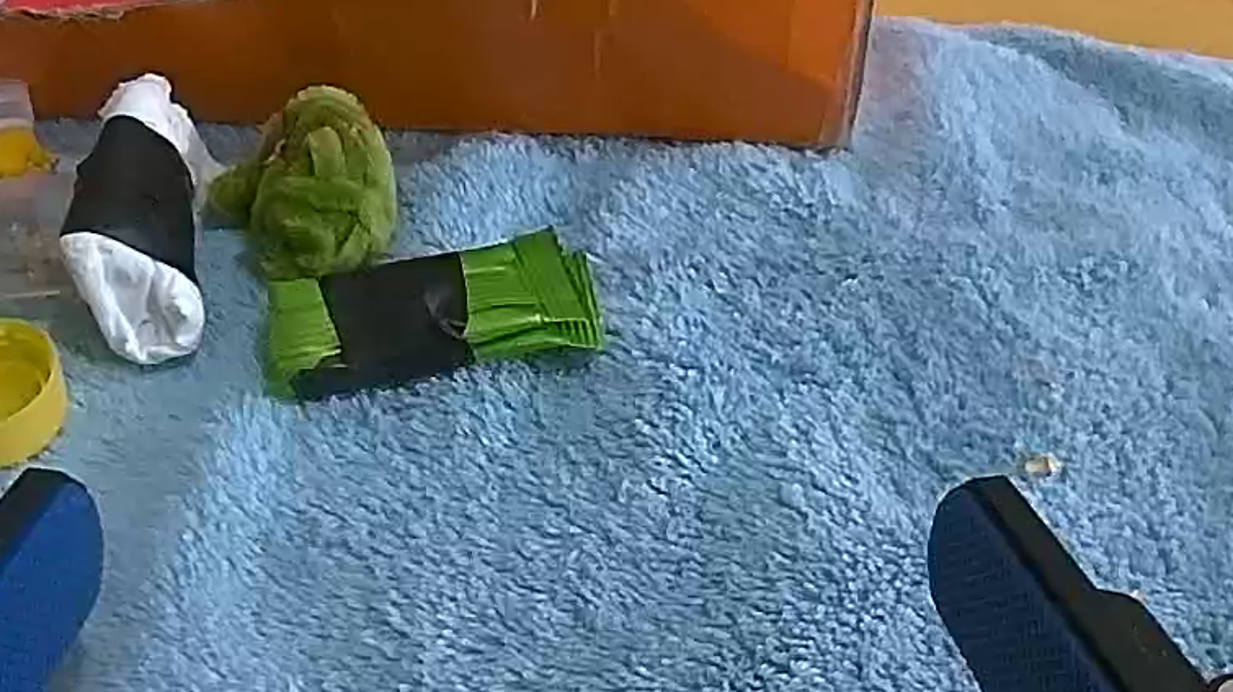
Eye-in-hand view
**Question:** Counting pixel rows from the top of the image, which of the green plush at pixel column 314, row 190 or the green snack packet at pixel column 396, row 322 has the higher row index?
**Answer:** The green snack packet.

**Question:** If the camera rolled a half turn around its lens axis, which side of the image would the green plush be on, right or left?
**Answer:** Right.

